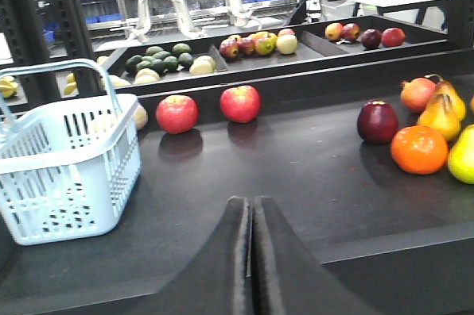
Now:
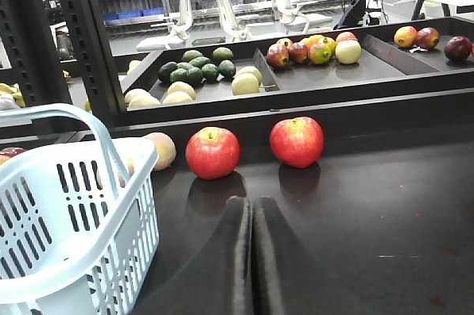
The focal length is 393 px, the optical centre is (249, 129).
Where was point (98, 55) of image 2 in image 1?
[82, 44]
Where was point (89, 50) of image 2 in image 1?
[74, 39]
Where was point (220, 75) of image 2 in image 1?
[180, 66]
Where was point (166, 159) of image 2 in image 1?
[140, 122]
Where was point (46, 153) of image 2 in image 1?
[56, 107]
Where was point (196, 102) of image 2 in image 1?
[161, 82]
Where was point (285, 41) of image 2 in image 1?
[236, 37]
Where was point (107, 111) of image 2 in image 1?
[90, 89]
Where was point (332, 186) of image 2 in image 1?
[265, 131]
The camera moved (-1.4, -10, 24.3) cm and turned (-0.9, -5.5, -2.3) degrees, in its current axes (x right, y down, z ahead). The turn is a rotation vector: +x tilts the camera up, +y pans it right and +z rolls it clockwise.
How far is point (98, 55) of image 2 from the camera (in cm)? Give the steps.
Match in image 1: (82, 44)
Lens distortion: small
With the camera's turn undone = (82, 44) rotated by (0.9, 5.5, 2.3) degrees = (128, 35)
Disparity in x = 128 - 98 = 30 px
Pixels from centre = 128 - 249 = -121 px
Depth = (focal length * move right - pixels from centre * move ahead) / disparity = (393 * (-1.4) - (-121) * 24.3) / 30 = (-550.2 - (-2940.3)) / 30 = 2390.1 / 30 = 79.7 cm
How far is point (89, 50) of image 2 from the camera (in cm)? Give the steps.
Match in image 1: (74, 39)
Lens distortion: small
With the camera's turn undone = (74, 39) rotated by (0.9, 5.5, 2.3) degrees = (121, 30)
Disparity in x = 121 - 89 = 32 px
Pixels from centre = 121 - 249 = -128 px
Depth = (focal length * move right - pixels from centre * move ahead) / disparity = (393 * (-1.4) - (-128) * 24.3) / 32 = (-550.2 - (-3110.4)) / 32 = 2560.2 / 32 = 80.0 cm
